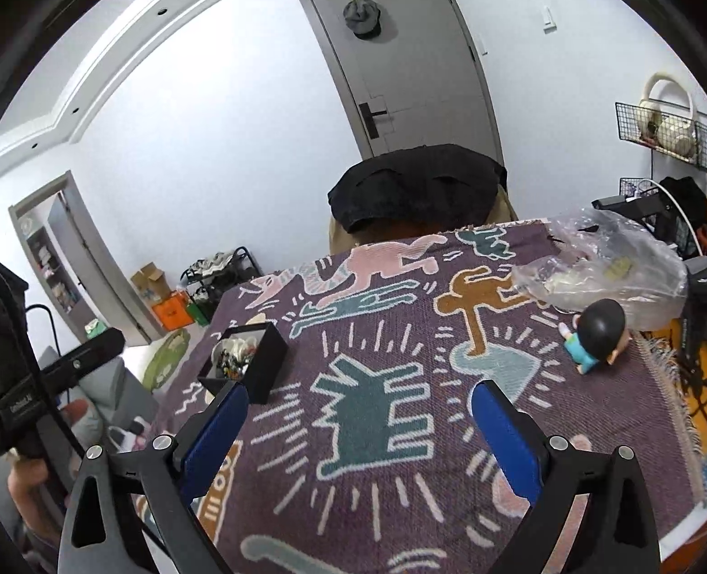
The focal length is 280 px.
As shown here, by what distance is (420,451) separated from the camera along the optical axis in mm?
239

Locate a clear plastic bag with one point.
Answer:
[613, 269]

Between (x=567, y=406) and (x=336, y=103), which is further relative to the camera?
(x=336, y=103)

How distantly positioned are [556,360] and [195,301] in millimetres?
2384

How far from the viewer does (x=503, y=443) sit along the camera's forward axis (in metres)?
0.07

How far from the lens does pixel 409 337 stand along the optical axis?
1.242 ft

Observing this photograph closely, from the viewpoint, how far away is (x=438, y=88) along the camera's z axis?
129.4 cm

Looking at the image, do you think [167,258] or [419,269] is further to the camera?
[167,258]

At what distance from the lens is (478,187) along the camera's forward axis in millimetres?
620

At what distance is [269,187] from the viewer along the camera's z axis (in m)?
1.74

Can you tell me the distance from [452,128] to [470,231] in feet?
4.27

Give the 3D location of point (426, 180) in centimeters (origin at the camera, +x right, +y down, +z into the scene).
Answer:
(19.0, -28.4, 68.5)

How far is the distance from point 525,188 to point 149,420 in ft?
8.47

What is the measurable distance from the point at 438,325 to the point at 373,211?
415 millimetres

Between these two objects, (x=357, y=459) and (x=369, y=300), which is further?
(x=369, y=300)

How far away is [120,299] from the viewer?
2.08 metres

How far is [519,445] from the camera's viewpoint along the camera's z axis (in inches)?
2.52

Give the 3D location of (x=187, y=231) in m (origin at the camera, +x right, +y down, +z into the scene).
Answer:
(-1.329, -0.461, 1.936)
